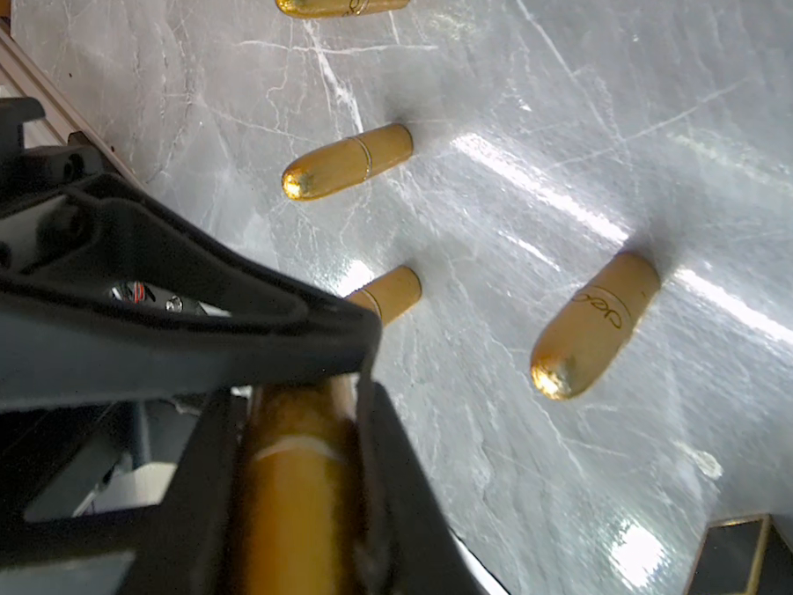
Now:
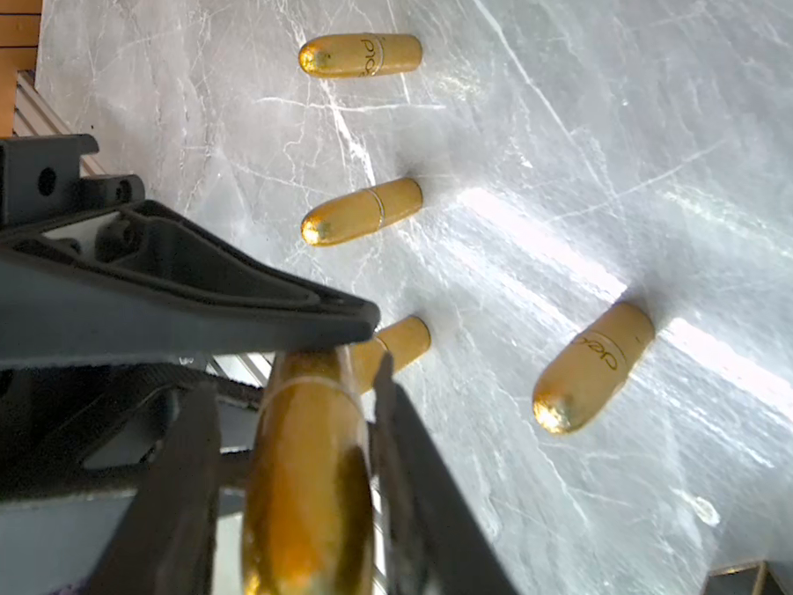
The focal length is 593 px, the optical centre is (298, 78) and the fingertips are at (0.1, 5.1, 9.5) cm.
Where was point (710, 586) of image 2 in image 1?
[710, 537]
